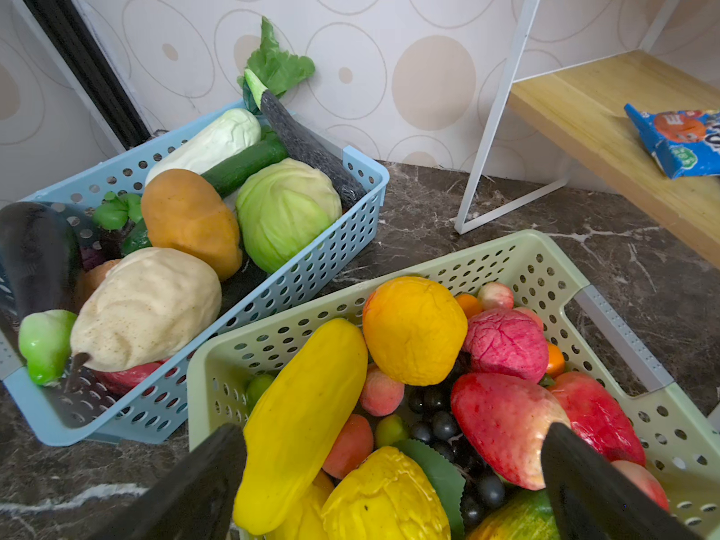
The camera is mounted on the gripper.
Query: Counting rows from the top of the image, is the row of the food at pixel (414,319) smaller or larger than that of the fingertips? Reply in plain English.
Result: The row number is smaller for the food at pixel (414,319).
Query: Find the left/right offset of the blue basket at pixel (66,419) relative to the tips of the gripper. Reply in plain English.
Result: Should be 7.1 in to the left.
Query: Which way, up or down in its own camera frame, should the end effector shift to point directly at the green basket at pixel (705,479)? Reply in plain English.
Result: Down, in the camera frame.
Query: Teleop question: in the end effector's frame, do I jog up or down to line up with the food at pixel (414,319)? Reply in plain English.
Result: Shift down.
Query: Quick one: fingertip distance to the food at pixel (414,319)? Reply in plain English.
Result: roughly 3.9 in
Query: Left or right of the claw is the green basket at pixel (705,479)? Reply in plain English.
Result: Right, as far as I can tell.
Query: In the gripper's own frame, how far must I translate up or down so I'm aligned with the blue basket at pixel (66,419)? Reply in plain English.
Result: Move 2.3 in down.
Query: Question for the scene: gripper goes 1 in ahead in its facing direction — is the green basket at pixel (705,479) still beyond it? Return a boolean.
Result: true
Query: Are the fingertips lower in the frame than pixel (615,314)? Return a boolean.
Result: True.
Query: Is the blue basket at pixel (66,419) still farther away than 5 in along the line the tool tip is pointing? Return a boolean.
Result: false
